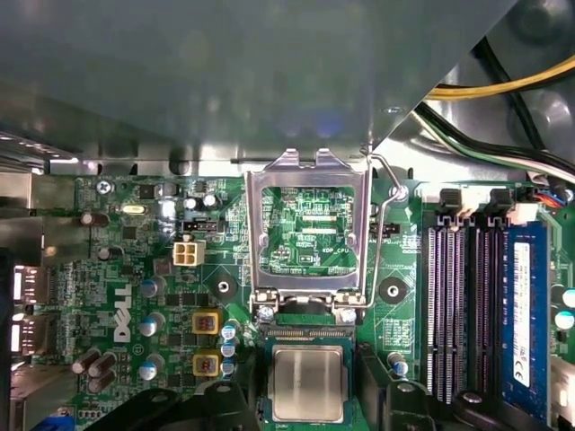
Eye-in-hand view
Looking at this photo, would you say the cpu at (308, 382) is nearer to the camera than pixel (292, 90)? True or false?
False.
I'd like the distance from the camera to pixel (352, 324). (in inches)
~6.0 in.
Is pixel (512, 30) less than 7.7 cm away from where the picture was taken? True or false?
False.
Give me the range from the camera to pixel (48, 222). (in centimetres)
~13.7 cm.
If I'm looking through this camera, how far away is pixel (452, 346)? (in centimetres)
~15.3 cm.
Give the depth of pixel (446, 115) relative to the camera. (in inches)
~6.6 in.
